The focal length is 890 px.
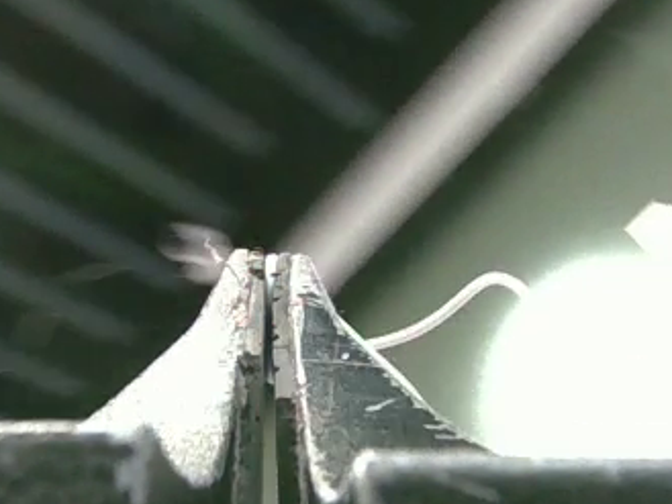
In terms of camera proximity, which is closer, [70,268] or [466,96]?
[466,96]

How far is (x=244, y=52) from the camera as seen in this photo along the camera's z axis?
140.7 centimetres

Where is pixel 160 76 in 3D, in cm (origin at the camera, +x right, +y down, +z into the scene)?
(-28.3, -28.2, 138.3)

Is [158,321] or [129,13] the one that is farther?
[158,321]

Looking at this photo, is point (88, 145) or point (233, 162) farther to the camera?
point (233, 162)

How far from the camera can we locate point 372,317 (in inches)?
58.57

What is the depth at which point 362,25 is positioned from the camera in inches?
56.89

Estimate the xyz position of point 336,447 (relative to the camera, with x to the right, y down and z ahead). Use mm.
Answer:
(0, 17, 80)

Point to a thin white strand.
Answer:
(452, 309)

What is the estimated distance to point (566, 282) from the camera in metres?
1.340

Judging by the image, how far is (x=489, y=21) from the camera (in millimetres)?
1420

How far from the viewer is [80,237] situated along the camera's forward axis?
1.481m

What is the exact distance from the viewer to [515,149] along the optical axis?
4.548ft

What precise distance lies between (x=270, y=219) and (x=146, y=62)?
0.381m

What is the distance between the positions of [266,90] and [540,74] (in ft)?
1.446

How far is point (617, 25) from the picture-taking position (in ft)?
4.336

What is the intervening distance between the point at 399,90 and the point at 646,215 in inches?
18.28

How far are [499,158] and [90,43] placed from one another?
66.1 cm
